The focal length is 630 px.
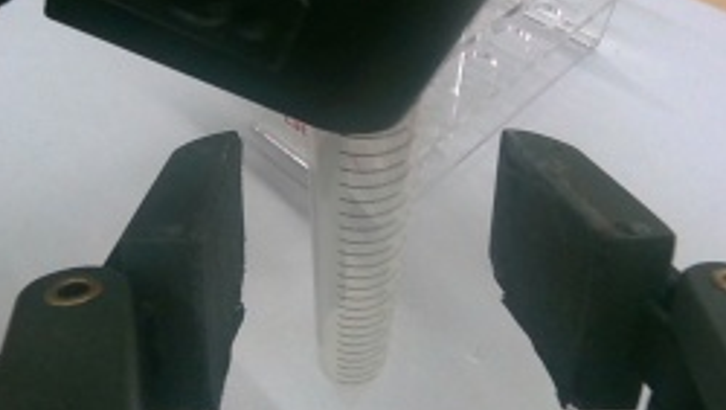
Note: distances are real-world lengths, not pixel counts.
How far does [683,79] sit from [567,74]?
0.054 meters

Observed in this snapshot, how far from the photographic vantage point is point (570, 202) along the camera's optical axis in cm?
8.5

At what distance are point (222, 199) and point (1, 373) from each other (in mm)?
38

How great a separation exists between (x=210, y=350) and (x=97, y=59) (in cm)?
25.3

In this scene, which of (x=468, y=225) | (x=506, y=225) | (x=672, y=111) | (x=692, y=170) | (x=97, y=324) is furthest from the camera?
(x=672, y=111)

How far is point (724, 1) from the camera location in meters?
0.386

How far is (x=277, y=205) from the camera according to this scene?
24.1 cm

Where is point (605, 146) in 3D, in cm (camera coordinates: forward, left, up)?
(26.9, -10.1, 2.4)

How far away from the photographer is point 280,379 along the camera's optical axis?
0.197 meters

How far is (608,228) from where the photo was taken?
7.8 cm

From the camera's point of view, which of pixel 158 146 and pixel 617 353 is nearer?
pixel 617 353

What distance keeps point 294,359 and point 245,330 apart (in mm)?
19

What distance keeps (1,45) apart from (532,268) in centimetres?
29.7

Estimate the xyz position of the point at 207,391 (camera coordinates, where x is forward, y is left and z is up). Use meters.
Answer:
(0.080, 0.020, -0.024)

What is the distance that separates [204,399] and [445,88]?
178mm

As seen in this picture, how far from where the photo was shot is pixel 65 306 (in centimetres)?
6.8

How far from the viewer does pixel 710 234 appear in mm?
243

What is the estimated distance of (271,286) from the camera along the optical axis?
218 mm

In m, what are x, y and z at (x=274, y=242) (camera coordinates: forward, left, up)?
(0.230, 0.033, -0.014)

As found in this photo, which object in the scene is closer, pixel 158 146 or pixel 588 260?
pixel 588 260

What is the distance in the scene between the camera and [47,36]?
0.300m

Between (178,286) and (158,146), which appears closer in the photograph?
(178,286)

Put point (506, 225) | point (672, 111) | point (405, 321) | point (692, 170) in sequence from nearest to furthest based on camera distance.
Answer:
point (506, 225) < point (405, 321) < point (692, 170) < point (672, 111)
